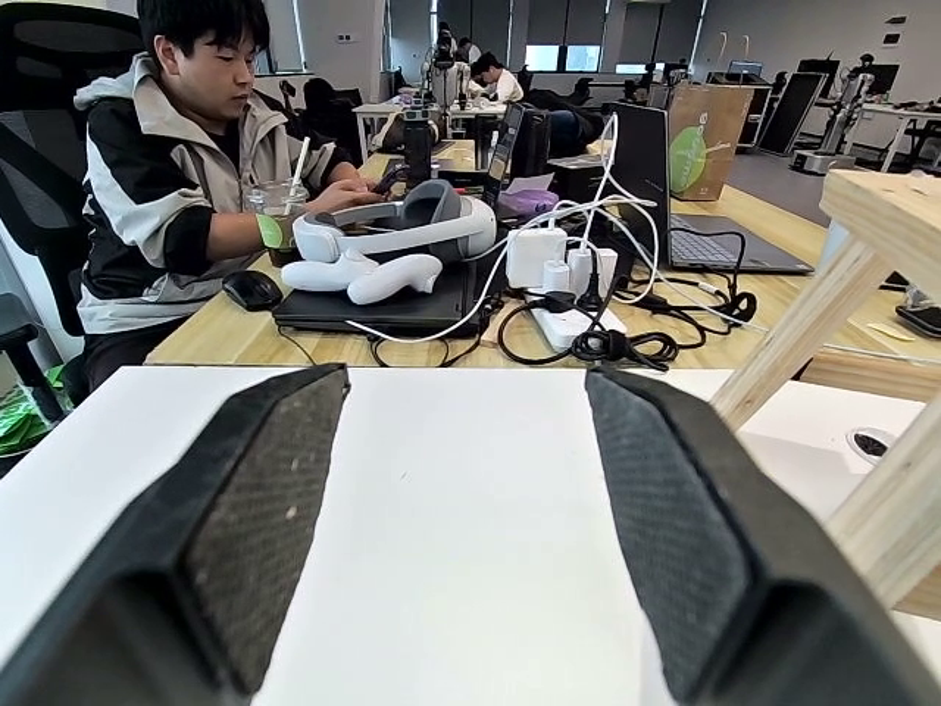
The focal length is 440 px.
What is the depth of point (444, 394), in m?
0.477
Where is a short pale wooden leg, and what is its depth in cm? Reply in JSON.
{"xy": [854, 272], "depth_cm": 22.1}
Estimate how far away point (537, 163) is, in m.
1.082
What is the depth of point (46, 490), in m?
0.365
